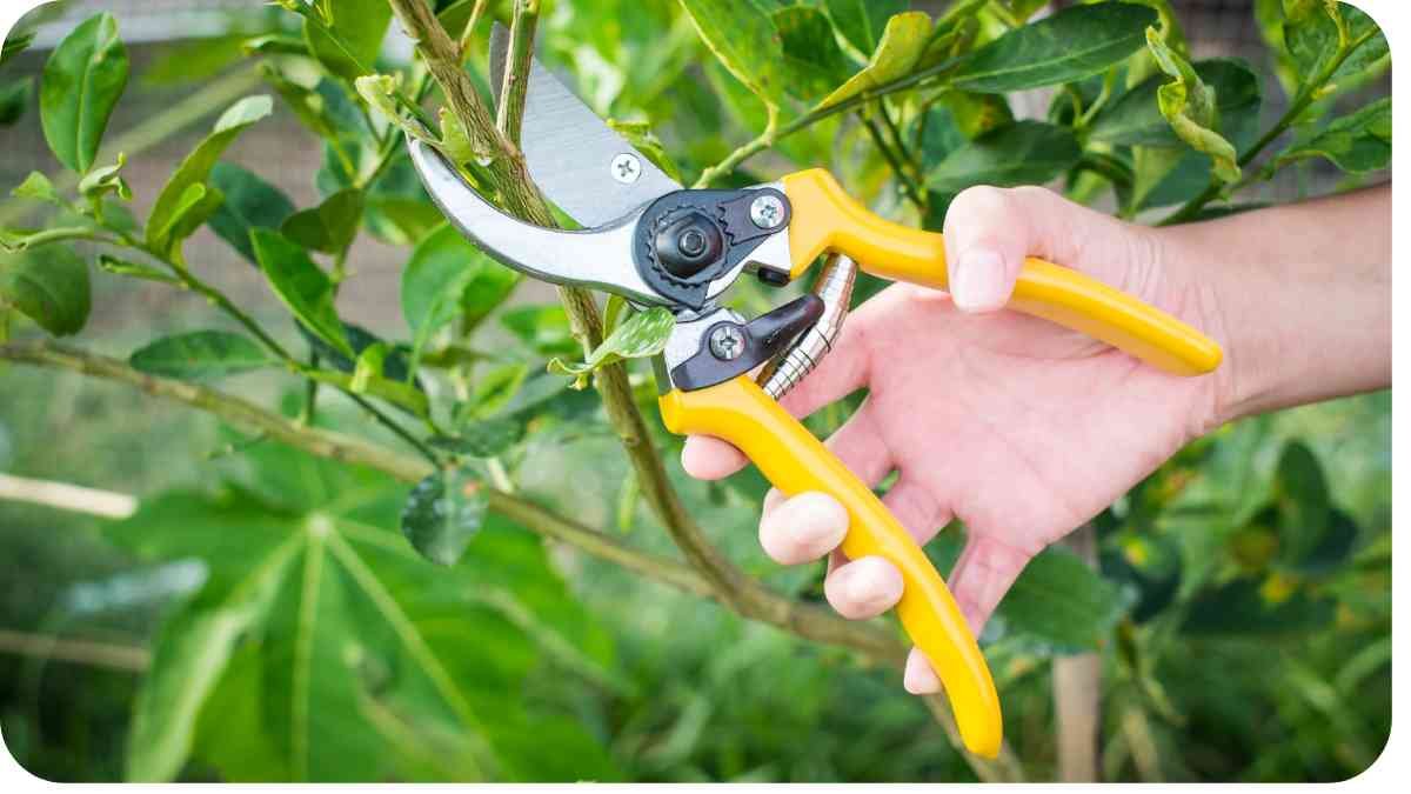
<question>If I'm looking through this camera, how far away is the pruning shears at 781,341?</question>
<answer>about 44.6 centimeters</answer>
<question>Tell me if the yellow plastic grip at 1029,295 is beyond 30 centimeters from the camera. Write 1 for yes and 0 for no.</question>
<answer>1</answer>
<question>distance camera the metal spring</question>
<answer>about 44.9 centimeters</answer>
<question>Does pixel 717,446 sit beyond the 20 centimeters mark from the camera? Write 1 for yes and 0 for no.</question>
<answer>1</answer>
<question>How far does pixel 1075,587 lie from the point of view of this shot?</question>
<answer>about 53.1 centimeters</answer>
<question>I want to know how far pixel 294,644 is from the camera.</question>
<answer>about 67.2 centimeters</answer>
